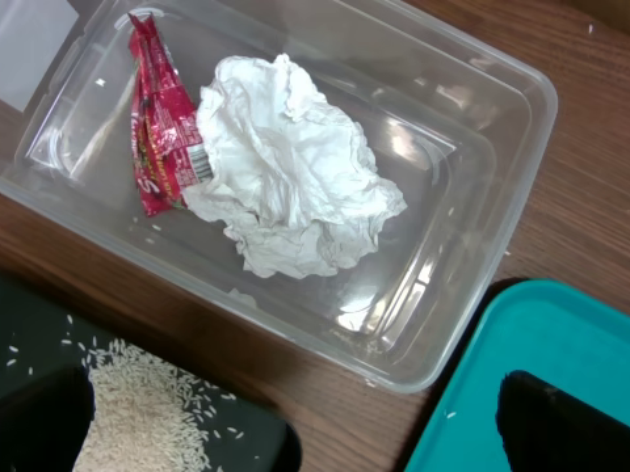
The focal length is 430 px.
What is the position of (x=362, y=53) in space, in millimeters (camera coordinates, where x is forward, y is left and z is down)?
(310, -34, -132)

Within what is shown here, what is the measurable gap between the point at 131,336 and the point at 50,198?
118mm

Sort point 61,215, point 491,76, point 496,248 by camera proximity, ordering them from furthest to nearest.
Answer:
point 61,215 → point 491,76 → point 496,248

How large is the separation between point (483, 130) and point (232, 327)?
237mm

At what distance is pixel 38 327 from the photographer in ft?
0.984

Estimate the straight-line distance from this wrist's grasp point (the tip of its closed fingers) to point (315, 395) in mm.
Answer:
231

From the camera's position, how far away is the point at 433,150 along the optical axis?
332mm

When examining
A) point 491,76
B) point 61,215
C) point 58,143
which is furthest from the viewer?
point 58,143

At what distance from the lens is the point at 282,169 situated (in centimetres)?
28.9

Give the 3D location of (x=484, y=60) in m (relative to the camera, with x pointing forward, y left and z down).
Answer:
(0.245, -0.096, -0.099)

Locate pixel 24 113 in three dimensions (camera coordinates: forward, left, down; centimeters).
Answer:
(30.2, 21.4, -9.0)

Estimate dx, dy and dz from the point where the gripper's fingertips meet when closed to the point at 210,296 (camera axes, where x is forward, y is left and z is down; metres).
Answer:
(0.204, 0.069, 0.009)

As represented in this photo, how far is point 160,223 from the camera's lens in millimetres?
312

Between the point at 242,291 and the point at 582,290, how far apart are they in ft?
0.845

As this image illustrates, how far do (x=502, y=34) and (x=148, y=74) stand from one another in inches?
11.01

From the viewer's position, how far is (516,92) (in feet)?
0.811

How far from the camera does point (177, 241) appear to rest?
1.026 ft

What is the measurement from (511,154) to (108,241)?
0.882ft

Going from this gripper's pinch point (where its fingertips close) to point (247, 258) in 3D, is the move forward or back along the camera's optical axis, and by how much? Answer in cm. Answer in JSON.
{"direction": "forward", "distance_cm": 20.8}

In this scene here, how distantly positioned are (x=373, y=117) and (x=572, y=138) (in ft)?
0.527

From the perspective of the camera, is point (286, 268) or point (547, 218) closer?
point (286, 268)

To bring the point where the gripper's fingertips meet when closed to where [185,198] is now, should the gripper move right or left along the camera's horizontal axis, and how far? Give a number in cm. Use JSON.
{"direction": "left", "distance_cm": 8.5}

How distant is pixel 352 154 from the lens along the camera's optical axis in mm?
303

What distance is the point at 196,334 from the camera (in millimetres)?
310

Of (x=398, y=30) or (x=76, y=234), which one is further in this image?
(x=76, y=234)

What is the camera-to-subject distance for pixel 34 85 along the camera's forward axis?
299 mm
